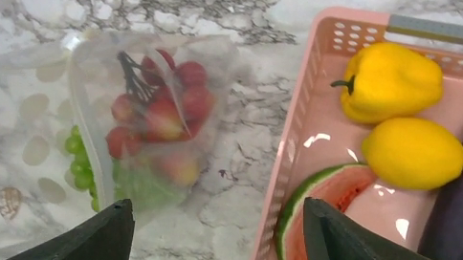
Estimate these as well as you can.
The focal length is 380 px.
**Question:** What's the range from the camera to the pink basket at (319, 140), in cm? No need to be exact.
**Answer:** It's 41 centimeters away.

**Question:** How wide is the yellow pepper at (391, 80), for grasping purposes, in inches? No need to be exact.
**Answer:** My estimate is 4 inches.

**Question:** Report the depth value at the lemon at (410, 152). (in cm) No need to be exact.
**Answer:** Close to 33 centimeters.

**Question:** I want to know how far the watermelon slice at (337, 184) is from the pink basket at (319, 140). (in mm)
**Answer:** I'd say 57 millimeters.

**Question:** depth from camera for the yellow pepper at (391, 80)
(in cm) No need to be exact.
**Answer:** 34 centimeters or so.

